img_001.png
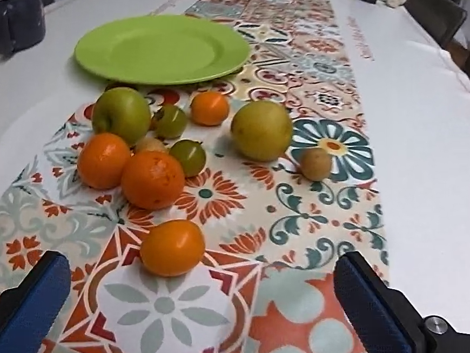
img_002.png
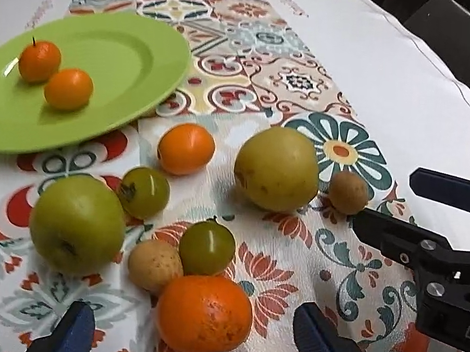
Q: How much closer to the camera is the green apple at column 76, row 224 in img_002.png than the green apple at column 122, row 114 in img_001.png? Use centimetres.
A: 11.2cm
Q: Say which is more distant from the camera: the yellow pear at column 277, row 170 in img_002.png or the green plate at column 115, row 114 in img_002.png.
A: The green plate
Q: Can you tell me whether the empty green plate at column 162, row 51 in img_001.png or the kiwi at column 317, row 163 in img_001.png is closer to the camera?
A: The kiwi
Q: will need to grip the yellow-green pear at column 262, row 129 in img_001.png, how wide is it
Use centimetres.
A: 4.9cm
